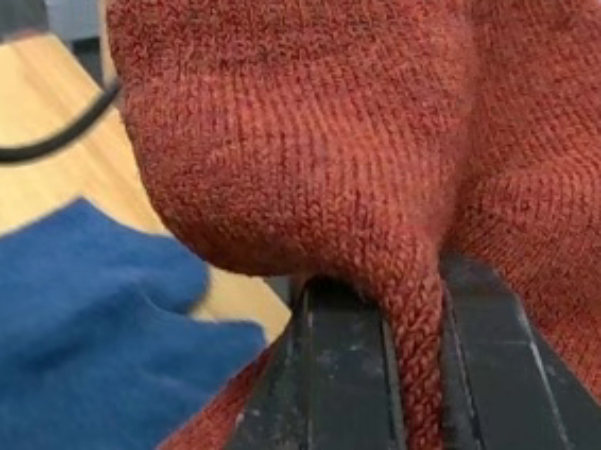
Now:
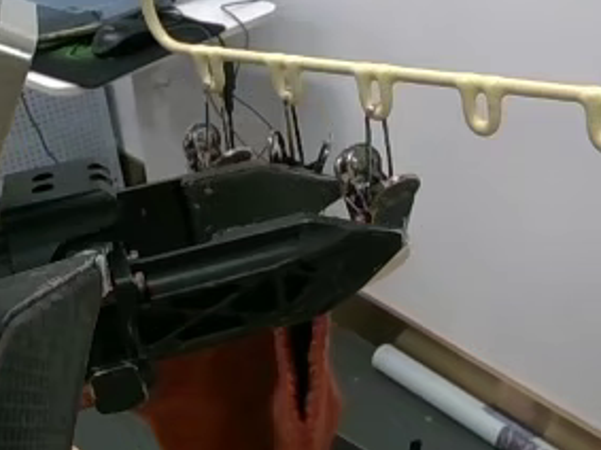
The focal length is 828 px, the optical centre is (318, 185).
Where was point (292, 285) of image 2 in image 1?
moved
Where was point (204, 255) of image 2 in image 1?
moved
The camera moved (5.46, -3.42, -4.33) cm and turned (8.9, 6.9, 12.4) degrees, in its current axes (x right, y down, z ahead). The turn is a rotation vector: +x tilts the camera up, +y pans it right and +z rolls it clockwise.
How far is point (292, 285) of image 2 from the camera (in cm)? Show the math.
Same point in image 1: it moved, so can't triangulate
Estimated depth ≈ 18.1 cm
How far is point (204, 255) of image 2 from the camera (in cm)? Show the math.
Same point in image 1: it moved, so can't triangulate
Estimated depth ≈ 17.9 cm
